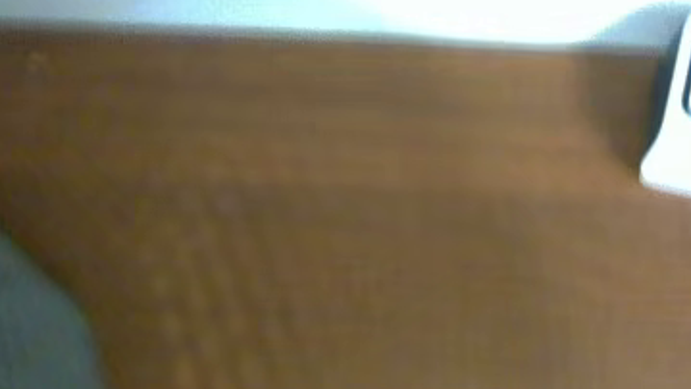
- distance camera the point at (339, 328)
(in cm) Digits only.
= 47.1
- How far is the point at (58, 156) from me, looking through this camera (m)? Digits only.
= 0.541
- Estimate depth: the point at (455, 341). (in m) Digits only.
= 0.463
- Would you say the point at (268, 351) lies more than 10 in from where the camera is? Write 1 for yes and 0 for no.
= 1
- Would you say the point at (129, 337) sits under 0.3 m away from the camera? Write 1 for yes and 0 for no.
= 0
